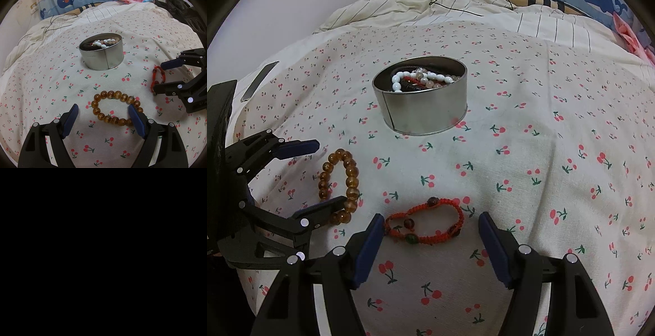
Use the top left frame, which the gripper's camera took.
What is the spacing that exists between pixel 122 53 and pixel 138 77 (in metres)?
0.067

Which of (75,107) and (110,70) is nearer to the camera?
(75,107)

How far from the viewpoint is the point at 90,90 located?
0.463ft

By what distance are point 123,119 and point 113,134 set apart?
0.087ft

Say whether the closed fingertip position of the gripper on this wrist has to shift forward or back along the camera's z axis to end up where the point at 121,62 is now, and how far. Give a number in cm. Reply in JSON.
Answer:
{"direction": "forward", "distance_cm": 3.3}

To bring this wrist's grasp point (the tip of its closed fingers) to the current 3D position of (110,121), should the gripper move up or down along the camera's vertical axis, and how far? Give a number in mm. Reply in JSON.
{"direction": "down", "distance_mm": 22}

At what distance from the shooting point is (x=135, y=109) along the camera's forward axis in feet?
0.310

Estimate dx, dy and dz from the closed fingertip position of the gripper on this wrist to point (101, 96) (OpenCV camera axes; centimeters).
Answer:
(-0.2, -1.5, 0.2)

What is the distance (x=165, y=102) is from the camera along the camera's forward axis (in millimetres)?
104

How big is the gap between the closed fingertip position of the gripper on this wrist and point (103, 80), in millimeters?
43

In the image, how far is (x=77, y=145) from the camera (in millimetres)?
96

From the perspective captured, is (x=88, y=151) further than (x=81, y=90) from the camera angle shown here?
No

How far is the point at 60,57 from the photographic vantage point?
0.221m

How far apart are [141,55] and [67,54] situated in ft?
0.709

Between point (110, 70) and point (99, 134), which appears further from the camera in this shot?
point (110, 70)

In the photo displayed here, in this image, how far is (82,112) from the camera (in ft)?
0.422

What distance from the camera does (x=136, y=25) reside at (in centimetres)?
25.1

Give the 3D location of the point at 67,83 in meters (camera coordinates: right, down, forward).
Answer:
(-0.076, -0.002, 0.161)

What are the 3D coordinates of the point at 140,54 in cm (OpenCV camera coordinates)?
(8.6, -6.7, 15.9)

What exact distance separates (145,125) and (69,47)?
0.296m

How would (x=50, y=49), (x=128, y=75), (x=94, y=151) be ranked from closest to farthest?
(x=94, y=151) → (x=128, y=75) → (x=50, y=49)

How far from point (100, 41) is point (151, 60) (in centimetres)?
12.0

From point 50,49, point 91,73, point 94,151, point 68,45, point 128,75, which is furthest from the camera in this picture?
point 50,49

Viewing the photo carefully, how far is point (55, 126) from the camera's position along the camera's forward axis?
6.2 centimetres

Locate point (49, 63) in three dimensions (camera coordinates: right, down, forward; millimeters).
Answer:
(-177, -69, 216)

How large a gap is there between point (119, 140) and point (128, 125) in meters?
0.027

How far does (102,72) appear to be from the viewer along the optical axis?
0.155 meters
